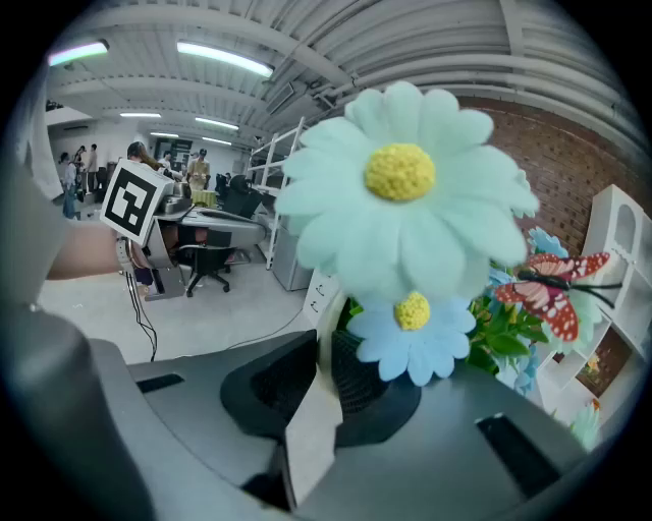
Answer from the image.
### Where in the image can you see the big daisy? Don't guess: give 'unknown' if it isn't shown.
<408, 197>

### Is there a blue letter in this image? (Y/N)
N

